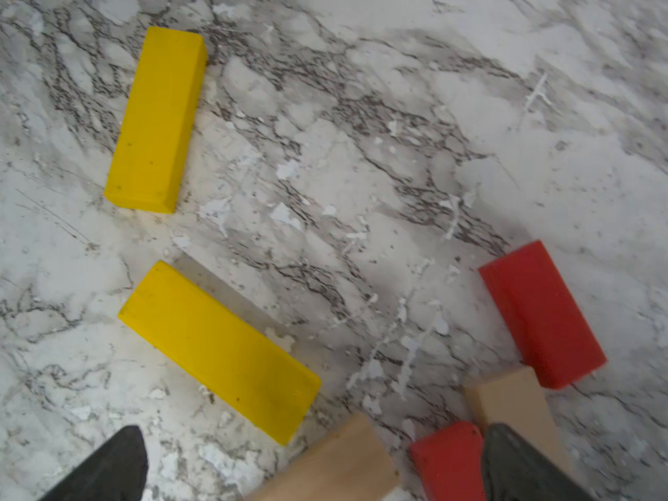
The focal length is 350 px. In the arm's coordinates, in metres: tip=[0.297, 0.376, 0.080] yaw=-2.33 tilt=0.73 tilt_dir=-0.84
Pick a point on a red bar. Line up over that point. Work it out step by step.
Red bar: at (450, 479)
Where the gripper would land: (296, 414)
Error right in the picture ≈ 0.065 m
Error up in the picture ≈ -0.024 m
Picture right, in the arm's axes = (cos(yaw), sin(yaw)) = (cos(-2.33), sin(-2.33)) = (-0.688, -0.725)
Picture up, in the arm's axes = (-sin(yaw), cos(yaw)) = (0.725, -0.688)
Move = error right × picture right + error up × picture up = 0.065 × (-0.688, -0.725) + (-0.024) × (0.725, -0.688) = (-0.062, -0.031) m
Target = tip + move = (0.297, 0.376) + (-0.062, -0.031) = (0.235, 0.345) m
Length of the move = √((-0.062)² + (-0.031)²) = 0.069 m
Lined up already (within 0.02 m)? 0.069 ≥ 0.02, so no
